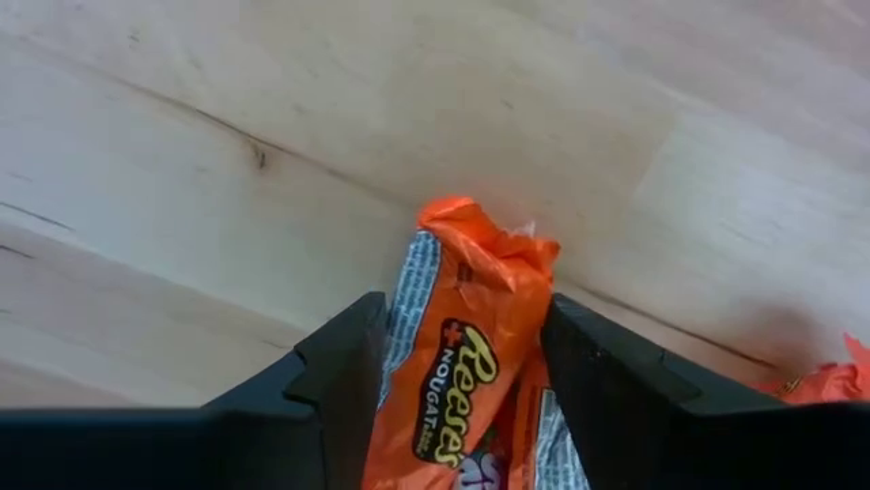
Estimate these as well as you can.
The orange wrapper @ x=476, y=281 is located 18 millimetres from the end effector's fingertips.
